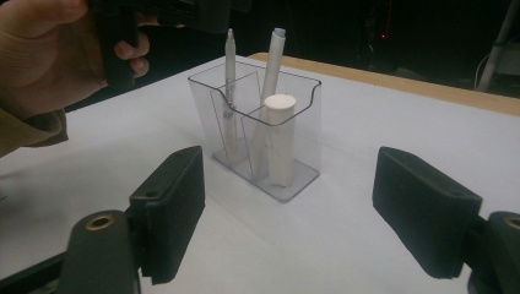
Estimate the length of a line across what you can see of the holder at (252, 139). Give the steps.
Actual span ≈ 12.3 cm
Edge pixels: (255, 66), (255, 185)
Span in the image = 185 - 66 = 119 px
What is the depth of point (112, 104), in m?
0.51
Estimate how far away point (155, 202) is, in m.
0.06
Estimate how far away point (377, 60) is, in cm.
189.9
